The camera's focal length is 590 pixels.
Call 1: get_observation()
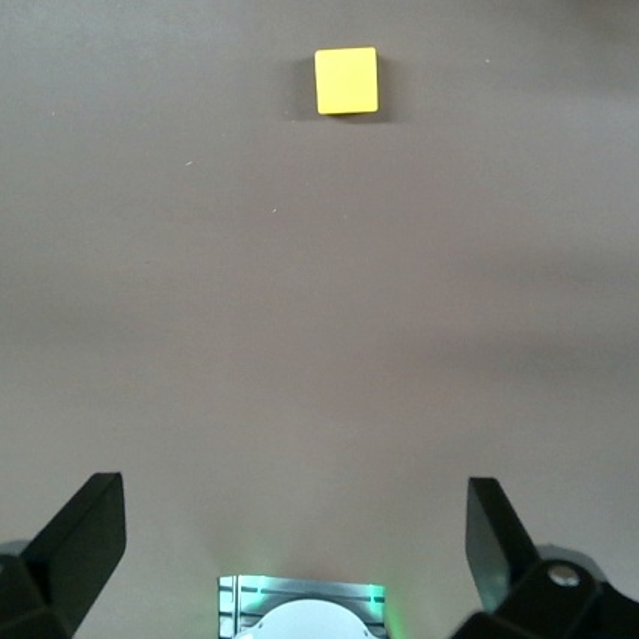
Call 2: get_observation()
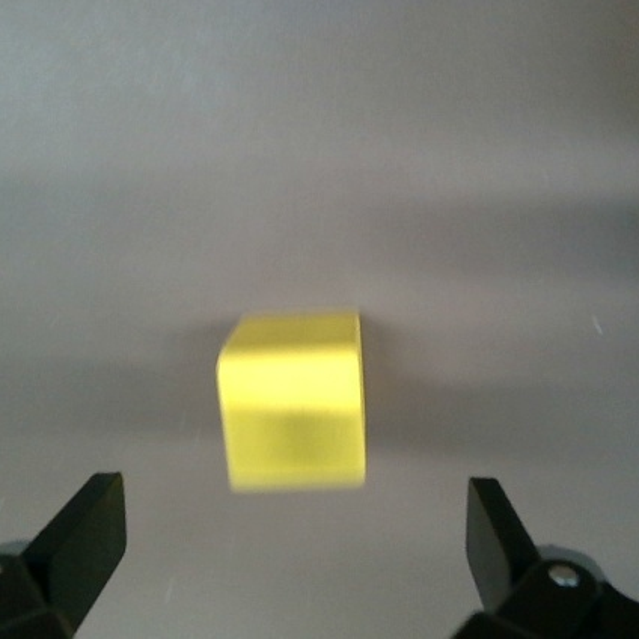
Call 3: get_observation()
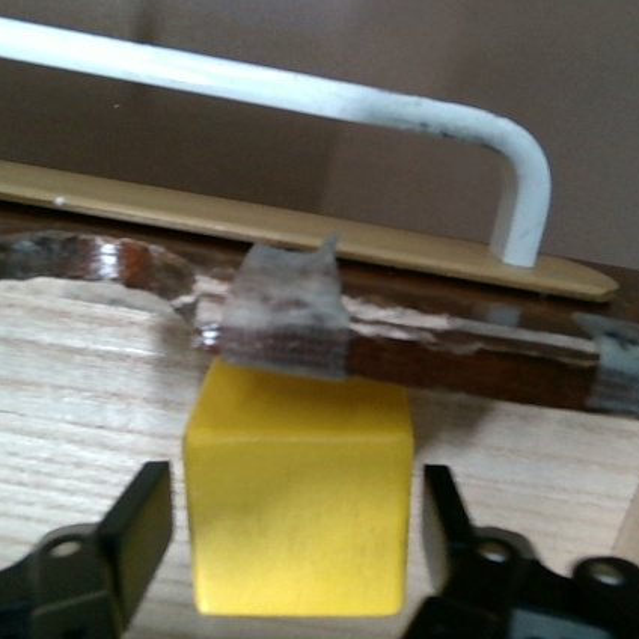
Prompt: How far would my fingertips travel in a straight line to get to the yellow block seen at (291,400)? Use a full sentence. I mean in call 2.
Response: The gap between the jaw tips and the yellow block seen at (291,400) is about 44 millimeters.

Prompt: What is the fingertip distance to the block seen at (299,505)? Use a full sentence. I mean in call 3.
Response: The block seen at (299,505) lies roughly 40 millimeters from the fingertips.

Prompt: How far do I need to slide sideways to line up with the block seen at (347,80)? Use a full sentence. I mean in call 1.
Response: Measured left/right from the fingertips, the block seen at (347,80) sits 20 millimeters to the right.

